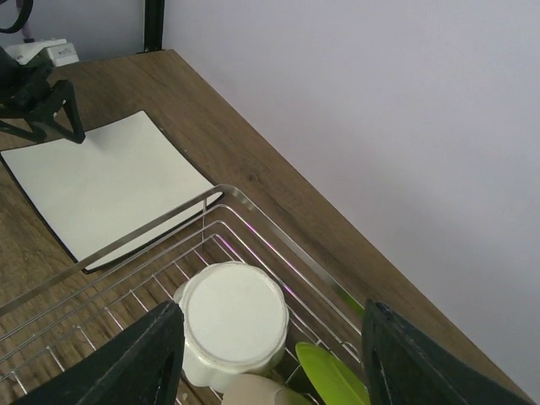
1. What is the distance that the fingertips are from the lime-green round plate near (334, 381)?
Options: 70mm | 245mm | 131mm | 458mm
245mm
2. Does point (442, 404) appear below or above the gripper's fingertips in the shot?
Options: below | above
below
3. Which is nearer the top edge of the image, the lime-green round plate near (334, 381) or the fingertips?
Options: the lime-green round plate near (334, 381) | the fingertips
the fingertips
